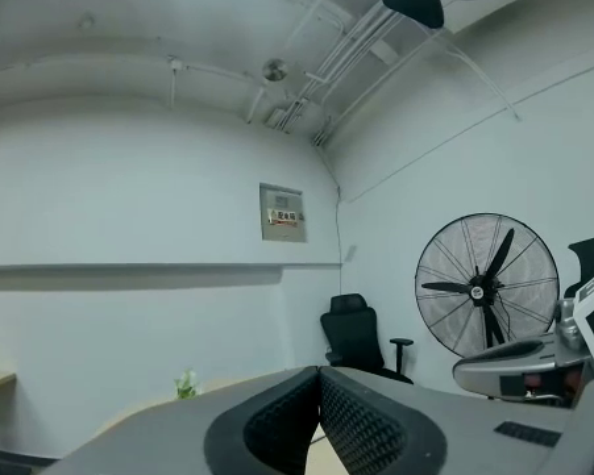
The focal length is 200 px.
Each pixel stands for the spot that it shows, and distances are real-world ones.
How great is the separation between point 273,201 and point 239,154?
57.4 centimetres

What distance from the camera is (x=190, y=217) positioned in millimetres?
1457

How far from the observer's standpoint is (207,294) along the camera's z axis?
145.6 cm

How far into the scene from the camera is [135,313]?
3.771 ft

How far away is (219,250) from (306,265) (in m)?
0.793

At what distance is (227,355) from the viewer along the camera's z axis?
4.391 ft

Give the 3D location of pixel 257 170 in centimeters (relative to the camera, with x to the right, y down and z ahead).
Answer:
(-38.5, -65.6, 193.0)

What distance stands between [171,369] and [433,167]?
2509 millimetres

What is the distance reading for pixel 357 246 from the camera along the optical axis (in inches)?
78.31

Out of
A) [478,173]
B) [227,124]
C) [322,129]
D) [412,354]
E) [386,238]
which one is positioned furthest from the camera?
[322,129]

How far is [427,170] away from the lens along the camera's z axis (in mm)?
1425

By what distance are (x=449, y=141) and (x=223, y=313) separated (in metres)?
2.242

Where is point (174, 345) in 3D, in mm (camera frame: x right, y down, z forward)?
(-903, 741, 1197)

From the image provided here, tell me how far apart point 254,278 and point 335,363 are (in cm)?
96.1

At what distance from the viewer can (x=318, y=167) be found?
240.0cm

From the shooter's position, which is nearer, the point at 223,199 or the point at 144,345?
the point at 144,345

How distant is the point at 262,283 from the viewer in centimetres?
170.7

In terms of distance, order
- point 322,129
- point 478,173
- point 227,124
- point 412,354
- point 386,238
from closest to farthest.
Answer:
point 478,173 → point 412,354 → point 386,238 → point 227,124 → point 322,129

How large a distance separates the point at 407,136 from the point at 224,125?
1763 millimetres

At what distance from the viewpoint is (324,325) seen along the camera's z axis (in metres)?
1.632

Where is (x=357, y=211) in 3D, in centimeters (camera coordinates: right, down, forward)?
(63.3, -28.9, 205.5)

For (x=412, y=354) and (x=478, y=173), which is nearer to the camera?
(x=478, y=173)

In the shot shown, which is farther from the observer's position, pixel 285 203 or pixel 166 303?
pixel 285 203
